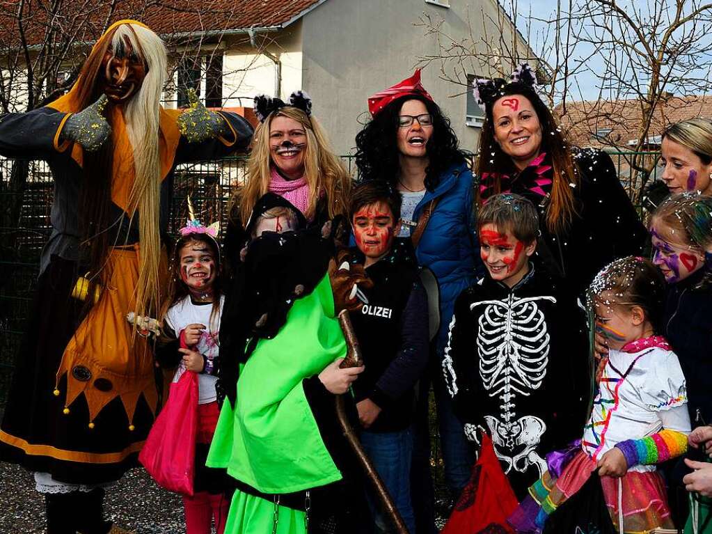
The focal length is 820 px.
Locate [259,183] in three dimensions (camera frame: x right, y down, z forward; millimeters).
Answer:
(-434, -377, 3717)

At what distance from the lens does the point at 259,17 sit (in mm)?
14461

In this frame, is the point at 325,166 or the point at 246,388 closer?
the point at 246,388

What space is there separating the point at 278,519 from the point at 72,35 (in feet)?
14.4

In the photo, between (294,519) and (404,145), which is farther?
(404,145)

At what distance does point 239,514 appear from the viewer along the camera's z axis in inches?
110

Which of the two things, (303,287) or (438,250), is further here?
(438,250)

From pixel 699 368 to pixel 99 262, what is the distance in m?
2.36

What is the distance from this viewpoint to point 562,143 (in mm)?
3373

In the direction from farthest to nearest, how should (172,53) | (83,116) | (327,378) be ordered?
(172,53) > (83,116) > (327,378)

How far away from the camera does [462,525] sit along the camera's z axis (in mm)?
3066

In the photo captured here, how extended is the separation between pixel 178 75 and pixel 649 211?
201 inches

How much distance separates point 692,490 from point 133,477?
3442 mm

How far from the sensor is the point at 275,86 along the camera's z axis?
1532cm

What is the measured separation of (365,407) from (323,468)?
569 millimetres

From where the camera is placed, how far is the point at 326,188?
3691 millimetres

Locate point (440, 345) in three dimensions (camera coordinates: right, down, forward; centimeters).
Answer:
(34, 32, 337)

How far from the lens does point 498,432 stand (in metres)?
3.06

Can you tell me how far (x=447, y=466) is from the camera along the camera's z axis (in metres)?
3.46

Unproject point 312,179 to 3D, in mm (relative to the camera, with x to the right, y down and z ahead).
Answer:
(-193, -390, 3686)

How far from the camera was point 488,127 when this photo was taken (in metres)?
3.51

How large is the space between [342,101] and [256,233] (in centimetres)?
1406

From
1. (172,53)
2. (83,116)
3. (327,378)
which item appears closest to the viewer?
(327,378)
